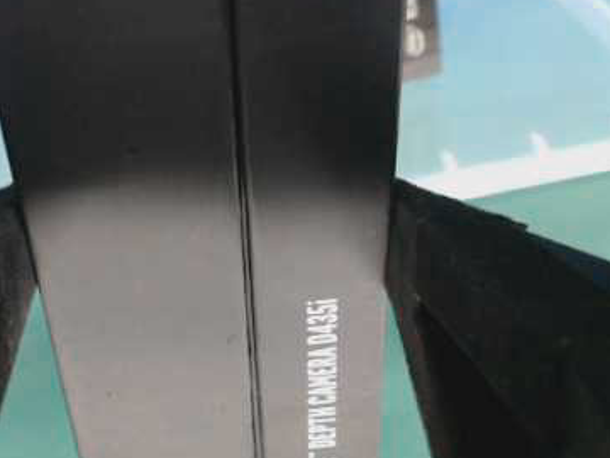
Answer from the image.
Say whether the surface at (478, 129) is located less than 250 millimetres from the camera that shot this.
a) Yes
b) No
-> b
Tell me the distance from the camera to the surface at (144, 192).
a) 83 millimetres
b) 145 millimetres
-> b
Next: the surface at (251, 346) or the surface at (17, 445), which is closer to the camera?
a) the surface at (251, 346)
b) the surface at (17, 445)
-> a
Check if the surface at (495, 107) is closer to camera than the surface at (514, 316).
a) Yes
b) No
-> b
